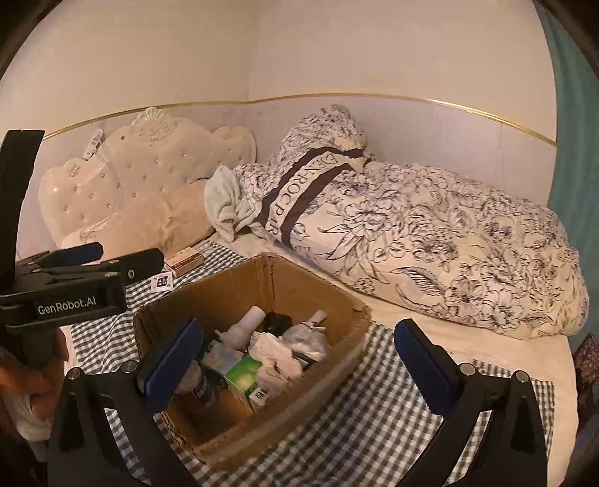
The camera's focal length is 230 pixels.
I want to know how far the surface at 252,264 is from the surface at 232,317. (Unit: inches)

About 4.3 inches.

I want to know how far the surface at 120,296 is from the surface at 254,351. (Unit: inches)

About 9.0 inches.

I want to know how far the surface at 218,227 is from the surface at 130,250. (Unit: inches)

About 12.7 inches.

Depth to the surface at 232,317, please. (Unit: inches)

About 15.9 inches.

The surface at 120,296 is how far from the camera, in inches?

About 3.2 inches.

